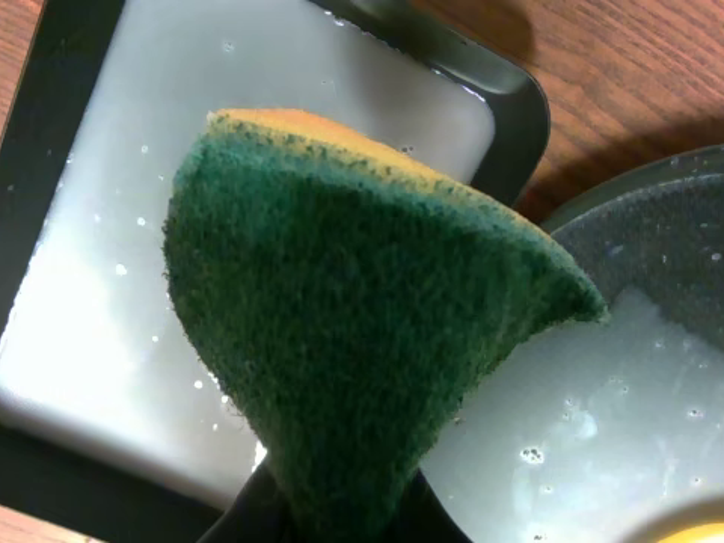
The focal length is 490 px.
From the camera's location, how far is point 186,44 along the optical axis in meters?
0.21

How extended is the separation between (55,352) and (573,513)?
0.30 metres

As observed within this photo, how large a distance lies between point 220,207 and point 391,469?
43 mm

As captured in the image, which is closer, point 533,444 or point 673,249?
point 673,249

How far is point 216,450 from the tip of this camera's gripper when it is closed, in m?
0.20

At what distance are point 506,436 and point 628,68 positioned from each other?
192 millimetres

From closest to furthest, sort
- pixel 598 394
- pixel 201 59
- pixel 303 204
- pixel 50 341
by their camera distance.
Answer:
pixel 303 204 → pixel 201 59 → pixel 50 341 → pixel 598 394

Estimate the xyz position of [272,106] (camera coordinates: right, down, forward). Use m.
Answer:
(-0.041, -0.074, 0.218)

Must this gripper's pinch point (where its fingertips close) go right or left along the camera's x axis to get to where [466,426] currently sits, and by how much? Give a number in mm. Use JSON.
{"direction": "right", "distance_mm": 62}

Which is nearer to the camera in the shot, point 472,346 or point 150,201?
point 472,346

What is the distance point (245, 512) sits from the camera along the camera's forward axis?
6.0 cm

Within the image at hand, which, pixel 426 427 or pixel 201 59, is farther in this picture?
pixel 201 59

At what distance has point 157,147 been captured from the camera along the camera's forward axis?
0.716 feet

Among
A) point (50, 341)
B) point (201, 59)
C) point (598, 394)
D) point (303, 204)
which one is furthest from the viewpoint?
point (598, 394)

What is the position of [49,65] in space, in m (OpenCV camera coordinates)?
(-0.118, -0.078, 0.177)

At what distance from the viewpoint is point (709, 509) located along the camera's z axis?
0.29 metres

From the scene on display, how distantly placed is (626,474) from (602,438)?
0.095 ft

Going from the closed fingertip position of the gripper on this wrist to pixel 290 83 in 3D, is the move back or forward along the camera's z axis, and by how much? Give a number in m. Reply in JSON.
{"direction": "forward", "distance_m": 0.122}

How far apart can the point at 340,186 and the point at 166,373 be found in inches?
8.62

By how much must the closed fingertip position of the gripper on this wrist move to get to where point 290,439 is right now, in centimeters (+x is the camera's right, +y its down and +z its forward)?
(-0.4, -1.1, -2.8)

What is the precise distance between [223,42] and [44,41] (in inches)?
2.74

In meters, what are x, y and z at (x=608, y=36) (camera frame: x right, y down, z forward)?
(0.111, -0.106, 0.225)

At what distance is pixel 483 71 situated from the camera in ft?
0.66

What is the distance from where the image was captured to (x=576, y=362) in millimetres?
262

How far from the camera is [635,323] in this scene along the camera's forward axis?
0.26 m

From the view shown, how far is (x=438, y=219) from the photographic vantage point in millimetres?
67

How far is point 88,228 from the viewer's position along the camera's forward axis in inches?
8.84
